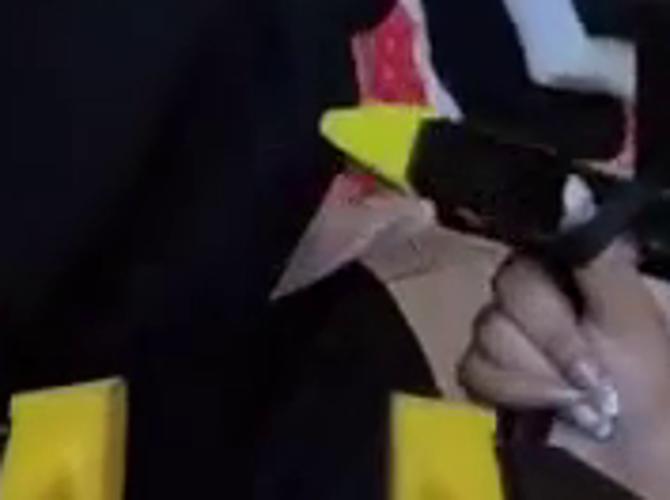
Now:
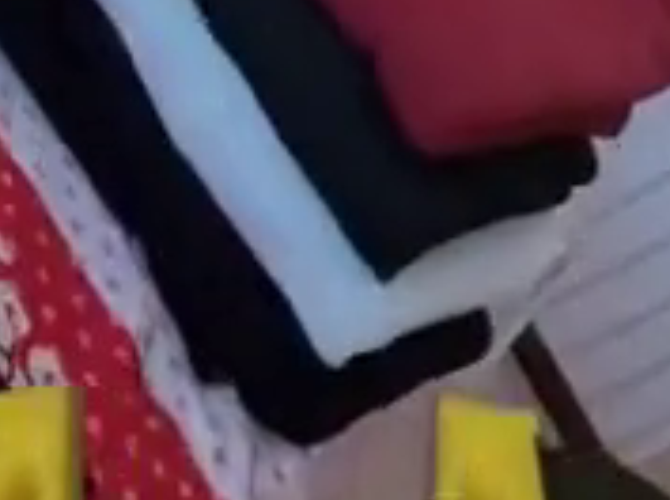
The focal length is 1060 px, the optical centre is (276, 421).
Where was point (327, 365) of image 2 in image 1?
[532, 89]
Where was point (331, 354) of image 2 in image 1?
[540, 77]
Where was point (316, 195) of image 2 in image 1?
out of view
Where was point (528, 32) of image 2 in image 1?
out of view
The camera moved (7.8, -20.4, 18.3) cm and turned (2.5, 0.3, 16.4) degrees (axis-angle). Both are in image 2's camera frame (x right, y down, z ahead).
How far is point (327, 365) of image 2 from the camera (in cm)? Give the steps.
Match in image 1: (532, 89)
Lens distortion: too large to triangulate
Depth by eye: about 50.3 cm
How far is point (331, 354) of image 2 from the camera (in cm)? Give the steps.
Match in image 1: (540, 77)
Lens distortion: too large to triangulate
Depth by eye: about 48.7 cm
